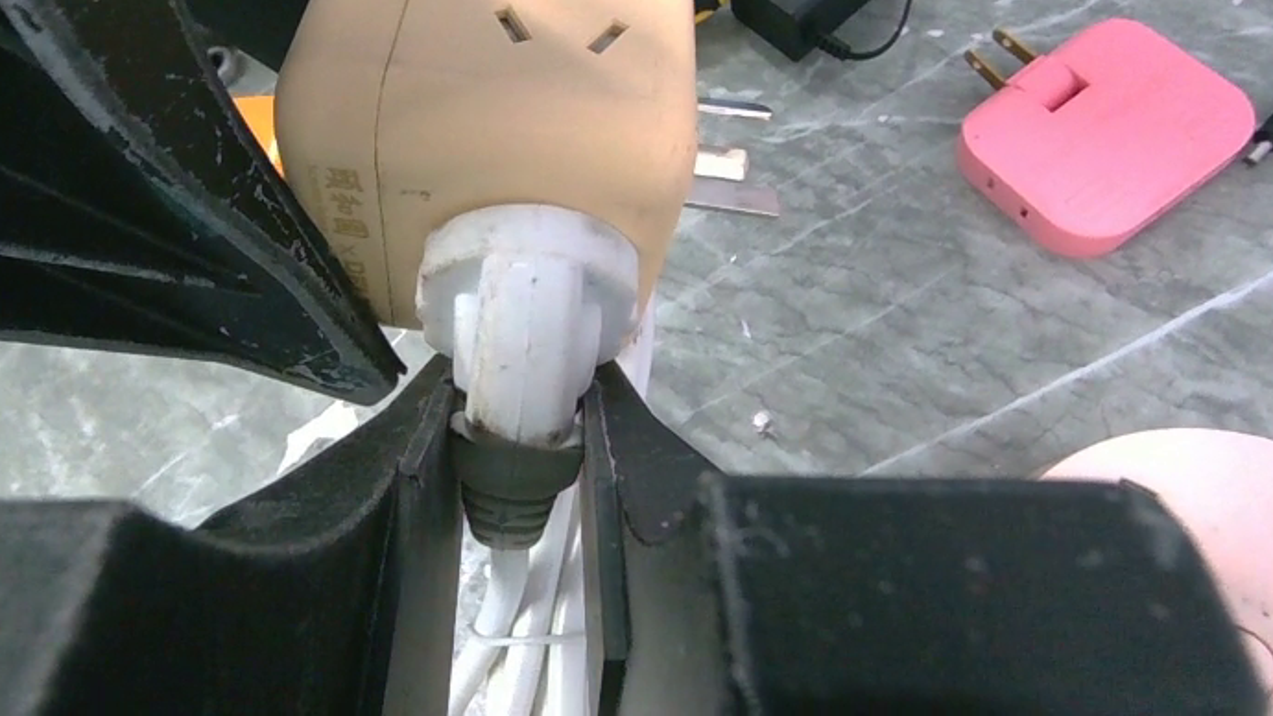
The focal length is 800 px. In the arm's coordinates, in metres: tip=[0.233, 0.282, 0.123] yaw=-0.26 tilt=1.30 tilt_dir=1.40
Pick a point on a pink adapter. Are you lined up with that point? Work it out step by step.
Pink adapter: at (1115, 124)
Spot straight below the gripper: (531, 370)
Offset right in the image ≈ 0.143 m
Offset up in the image ≈ 0.088 m
Image right, in the arm's axes = (cos(yaw), sin(yaw)) = (cos(-0.26), sin(-0.26)) = (0.966, -0.257)
Image up, in the arm's axes = (-sin(yaw), cos(yaw)) = (0.257, 0.966)
Move = offset right × image right + offset up × image up = 0.143 × (0.966, -0.257) + 0.088 × (0.257, 0.966) = (0.161, 0.048) m
Goal = tip + move = (0.233, 0.282) + (0.161, 0.048) = (0.394, 0.330) m
Distance to move = √(0.161² + 0.048²) = 0.168 m
Lined up (within 0.02 m)? 0.168 ≥ 0.02, so no
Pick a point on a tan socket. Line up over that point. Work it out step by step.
Tan socket: at (486, 87)
Spot straight below the gripper: (531, 370)
Offset right in the image ≈ 0.013 m, after correcting for the viewing angle (in raw pixels, the point is left of the landing spot)
Offset up in the image ≈ 0.022 m
Image right, in the arm's axes = (cos(yaw), sin(yaw)) = (cos(-0.26), sin(-0.26)) = (0.966, -0.257)
Image up, in the arm's axes = (-sin(yaw), cos(yaw)) = (0.257, 0.966)
Move = offset right × image right + offset up × image up = 0.013 × (0.966, -0.257) + 0.022 × (0.257, 0.966) = (0.018, 0.018) m
Goal = tip + move = (0.233, 0.282) + (0.018, 0.018) = (0.251, 0.300) m
Distance to move = √(0.018² + 0.018²) = 0.025 m
Lined up before moving (within 0.02 m)? 0.025 ≥ 0.02, so no
